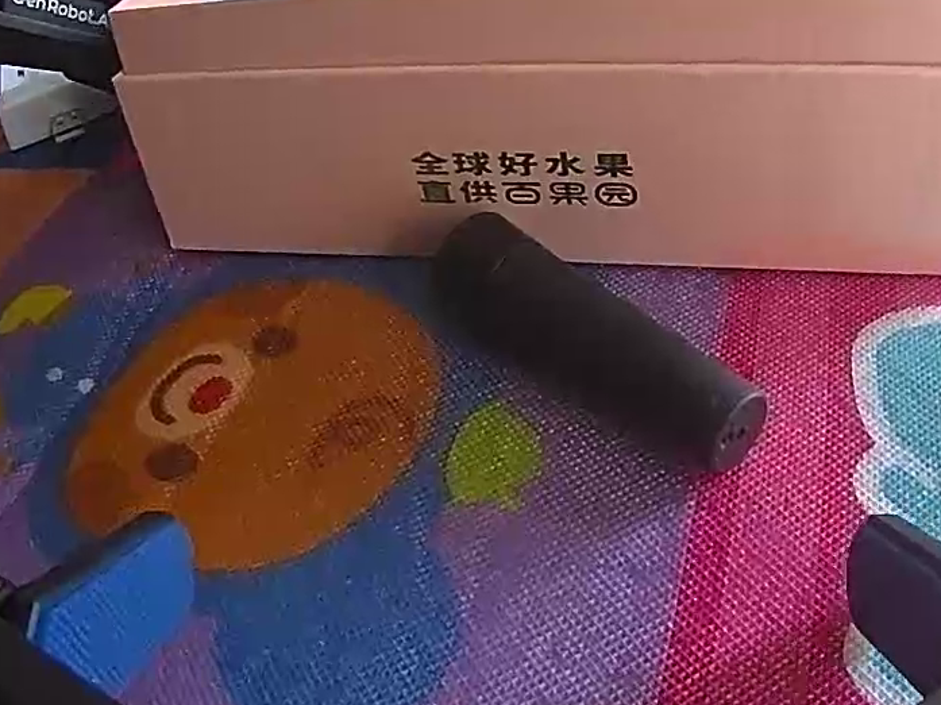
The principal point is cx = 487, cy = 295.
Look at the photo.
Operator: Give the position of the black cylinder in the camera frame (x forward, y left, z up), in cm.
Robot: (20.2, -0.4, -0.6)
